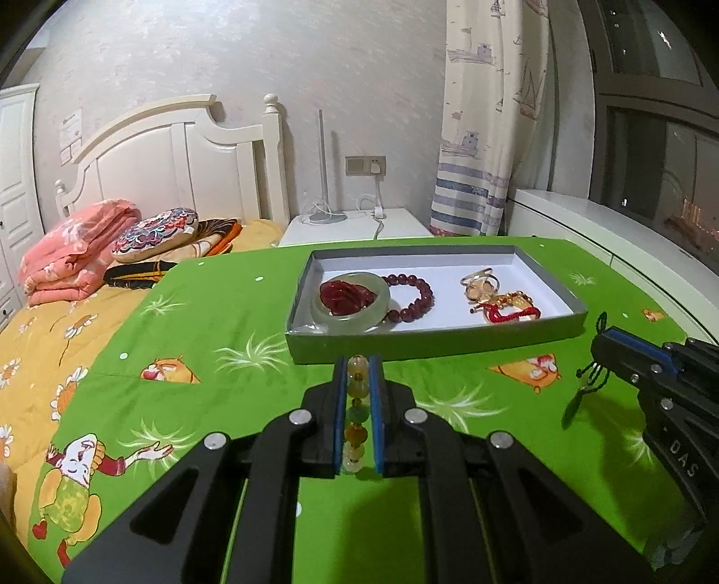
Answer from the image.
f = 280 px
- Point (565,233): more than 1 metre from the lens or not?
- No.
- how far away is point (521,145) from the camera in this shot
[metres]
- 0.594 metres.
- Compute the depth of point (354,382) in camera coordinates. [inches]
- 4.9 inches.
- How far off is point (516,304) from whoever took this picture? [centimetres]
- 26.6 centimetres.
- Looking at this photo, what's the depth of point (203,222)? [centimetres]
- 102.0 centimetres.
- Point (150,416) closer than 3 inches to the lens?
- No.
